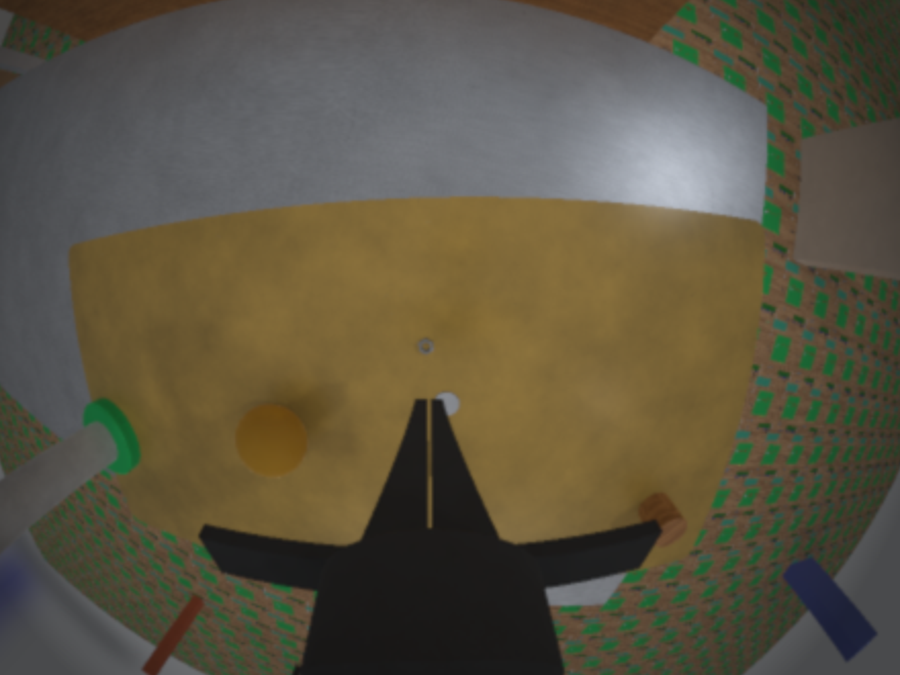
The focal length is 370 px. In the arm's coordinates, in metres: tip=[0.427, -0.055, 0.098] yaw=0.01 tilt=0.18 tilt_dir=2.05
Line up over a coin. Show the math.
Coin: pixel (451, 401)
Going straight down, the gripper lands at: (439, 353)
Offset right in the image ≈ 0.009 m
Offset up in the image ≈ -0.035 m
Image right, in the arm's axes = (cos(yaw), sin(yaw)) = (cos(0.01), sin(0.01)) = (1.000, 0.010)
Image up, in the arm's axes = (-sin(yaw), cos(yaw)) = (-0.010, 1.000)
Move = offset right × image right + offset up × image up = 0.009 × (1.000, 0.010) + (-0.035) × (-0.010, 1.000) = (0.009, -0.035) m
New position = tip + move = (0.427, -0.055) + (0.009, -0.035) = (0.436, -0.090) m
Length of the move = √(0.009² + (-0.035)²) = 0.036 m
Lined up before moving (within 0.02 m)? 0.036 ≥ 0.02, so no
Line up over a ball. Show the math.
Ball: pixel (271, 440)
Going straight down, the gripper lands at: (439, 353)
Offset right in the image ≈ -0.111 m
Offset up in the image ≈ -0.050 m
Image right, in the arm's axes = (cos(yaw), sin(yaw)) = (cos(0.01), sin(0.01)) = (1.000, 0.010)
Image up, in the arm's axes = (-sin(yaw), cos(yaw)) = (-0.010, 1.000)
Move = offset right × image right + offset up × image up = -0.111 × (1.000, 0.010) + (-0.050) × (-0.010, 1.000) = (-0.111, -0.051) m
New position = tip + move = (0.427, -0.055) + (-0.111, -0.051) = (0.316, -0.106) m
Length of the move = √((-0.111)² + (-0.051)²) = 0.122 m
Lined up before moving (within 0.02 m)? 0.122 ≥ 0.02, so no
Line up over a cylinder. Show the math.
Cylinder: pixel (665, 516)
Going straight down, the gripper lands at: (439, 353)
Offset right in the image ≈ 0.192 m
Offset up in the image ≈ -0.137 m
Image right, in the arm's axes = (cos(yaw), sin(yaw)) = (cos(0.01), sin(0.01)) = (1.000, 0.010)
Image up, in the arm's axes = (-sin(yaw), cos(yaw)) = (-0.010, 1.000)
Move = offset right × image right + offset up × image up = 0.192 × (1.000, 0.010) + (-0.137) × (-0.010, 1.000) = (0.193, -0.135) m
New position = tip + move = (0.427, -0.055) + (0.193, -0.135) = (0.620, -0.190) m
Length of the move = √(0.193² + (-0.135)²) = 0.236 m
Lined up before moving (within 0.02 m)? 0.236 ≥ 0.02, so no
